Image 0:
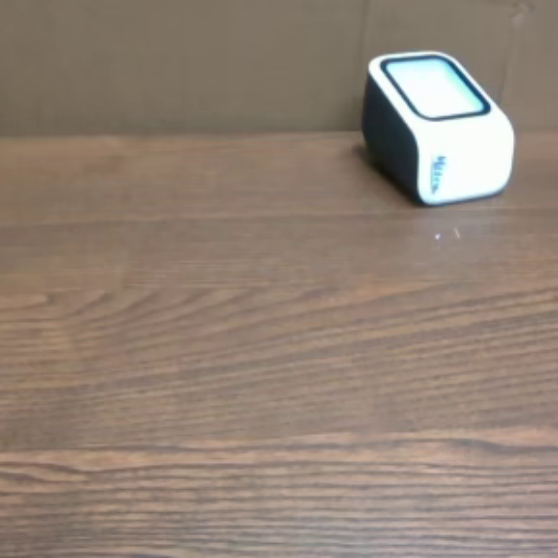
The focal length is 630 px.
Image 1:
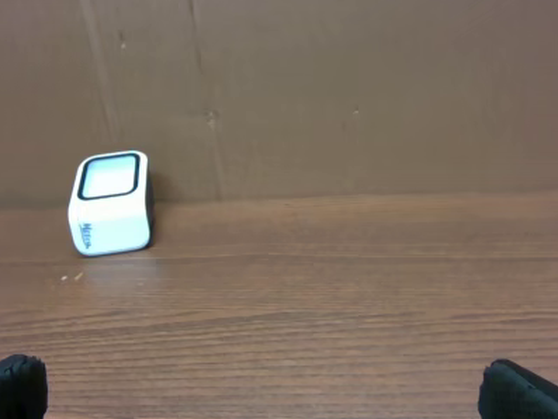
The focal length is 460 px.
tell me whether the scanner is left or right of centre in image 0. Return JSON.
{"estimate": "right"}

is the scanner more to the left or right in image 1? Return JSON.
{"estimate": "left"}

